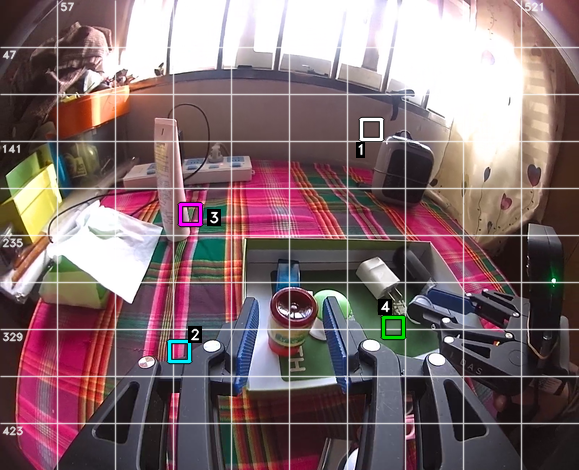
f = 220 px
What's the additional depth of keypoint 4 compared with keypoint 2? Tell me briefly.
By about 42 millimeters.
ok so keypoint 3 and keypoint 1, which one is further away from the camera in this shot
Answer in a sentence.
Keypoint 1 is deeper.
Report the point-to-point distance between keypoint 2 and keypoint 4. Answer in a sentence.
It's about 201 millimeters.
